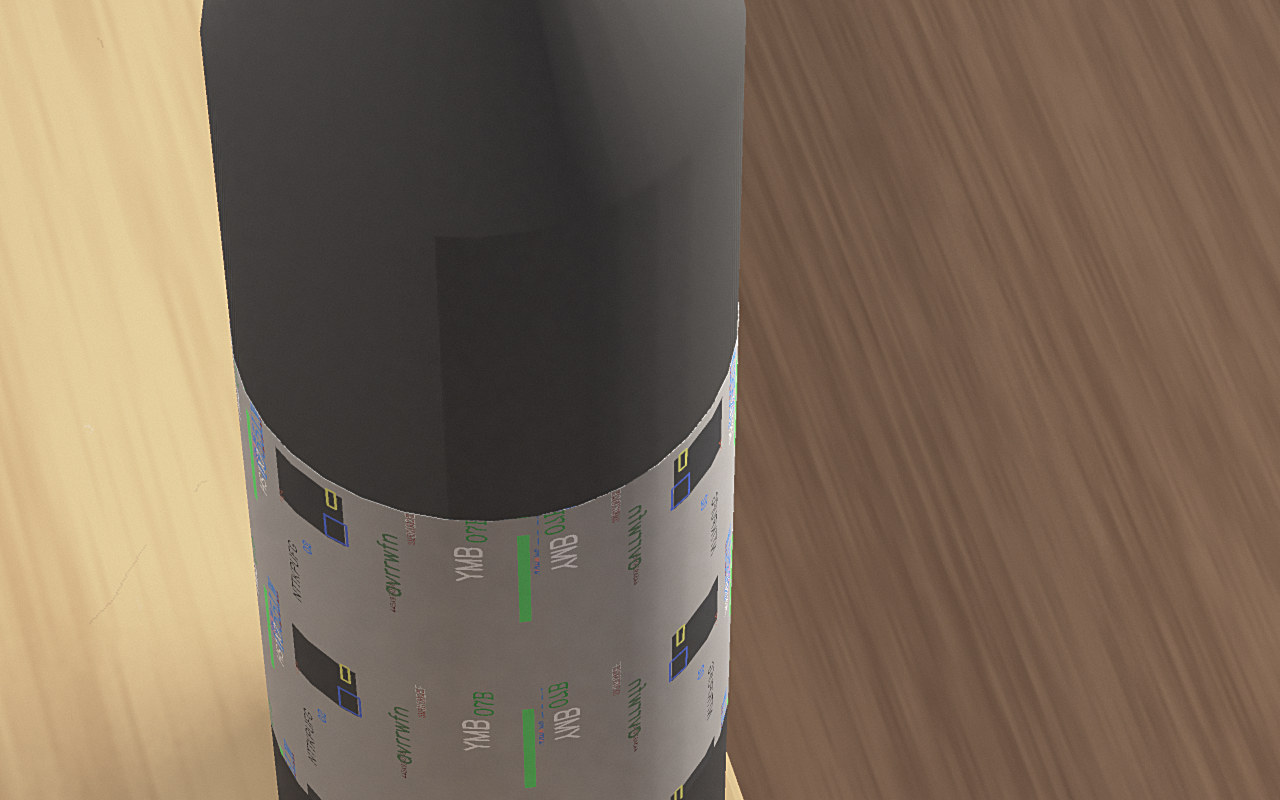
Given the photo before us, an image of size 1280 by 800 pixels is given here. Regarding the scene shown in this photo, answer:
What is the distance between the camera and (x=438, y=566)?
890 mm

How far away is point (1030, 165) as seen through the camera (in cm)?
216.5

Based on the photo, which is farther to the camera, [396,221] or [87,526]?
[87,526]

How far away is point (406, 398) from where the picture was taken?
0.853 metres

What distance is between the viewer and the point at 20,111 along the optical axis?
3.711 feet

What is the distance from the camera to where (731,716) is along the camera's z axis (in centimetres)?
200.4

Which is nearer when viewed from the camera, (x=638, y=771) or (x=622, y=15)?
(x=622, y=15)

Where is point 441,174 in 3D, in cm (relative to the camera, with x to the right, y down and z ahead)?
(-3.1, -3.5, 81.1)

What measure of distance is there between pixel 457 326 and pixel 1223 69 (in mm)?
1394

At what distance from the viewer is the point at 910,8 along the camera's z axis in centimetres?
221.5

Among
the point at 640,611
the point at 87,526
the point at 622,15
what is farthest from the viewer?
the point at 87,526

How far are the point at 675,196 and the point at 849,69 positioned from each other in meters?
1.371

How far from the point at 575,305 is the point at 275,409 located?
0.232 feet

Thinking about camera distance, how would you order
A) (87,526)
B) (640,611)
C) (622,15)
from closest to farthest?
1. (622,15)
2. (640,611)
3. (87,526)

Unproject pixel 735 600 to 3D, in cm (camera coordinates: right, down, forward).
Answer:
(3.7, 7.8, 203.6)

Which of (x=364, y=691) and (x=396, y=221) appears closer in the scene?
(x=396, y=221)

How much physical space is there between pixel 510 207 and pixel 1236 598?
1253 millimetres

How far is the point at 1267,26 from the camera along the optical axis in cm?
220.9

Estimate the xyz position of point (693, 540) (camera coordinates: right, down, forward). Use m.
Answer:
(0.009, 0.025, 0.917)

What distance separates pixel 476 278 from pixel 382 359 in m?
0.030

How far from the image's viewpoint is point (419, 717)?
36.63 inches

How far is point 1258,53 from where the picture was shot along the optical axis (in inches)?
86.64

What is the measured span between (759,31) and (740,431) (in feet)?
0.685
